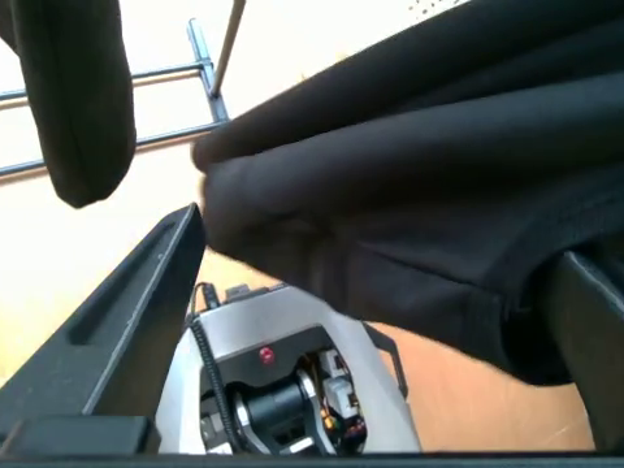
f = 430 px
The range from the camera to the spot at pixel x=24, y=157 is 103.6 centimetres.
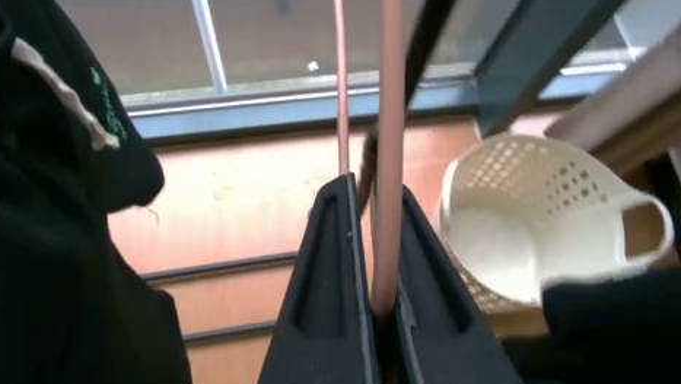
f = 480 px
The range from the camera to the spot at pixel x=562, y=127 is 139.9 centimetres.
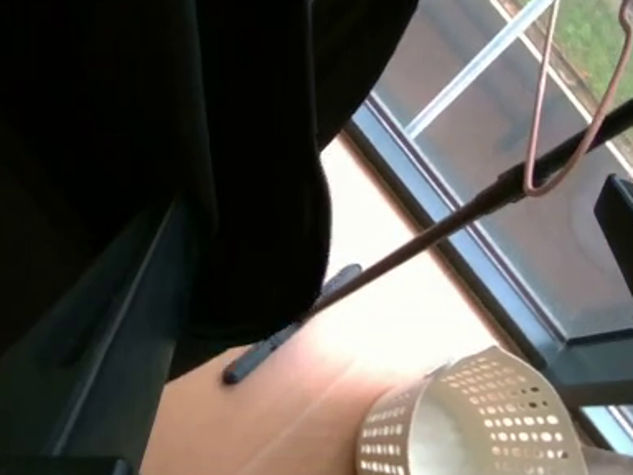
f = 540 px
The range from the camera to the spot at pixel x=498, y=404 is 126.6 centimetres.
